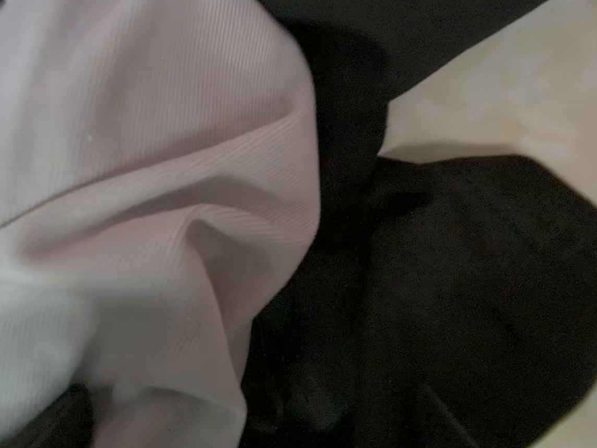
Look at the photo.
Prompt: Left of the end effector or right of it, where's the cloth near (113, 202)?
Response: Pretty sure it's left.

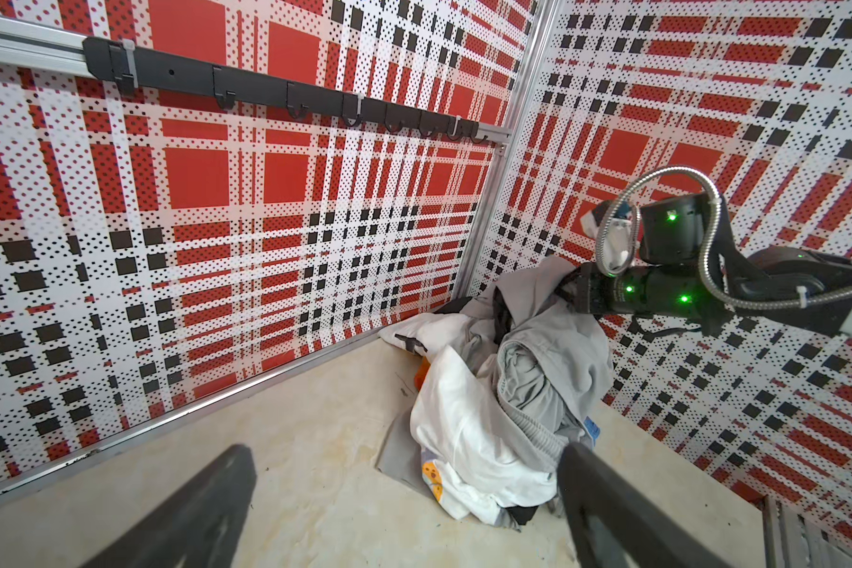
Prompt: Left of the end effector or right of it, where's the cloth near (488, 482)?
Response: Pretty sure it's right.

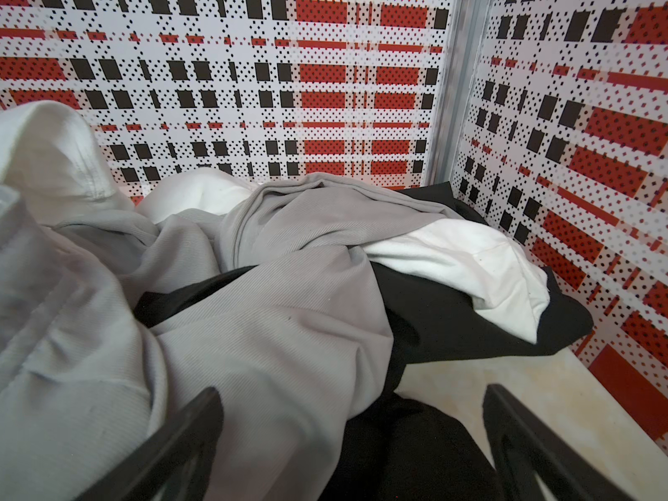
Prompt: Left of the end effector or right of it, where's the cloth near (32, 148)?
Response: Pretty sure it's left.

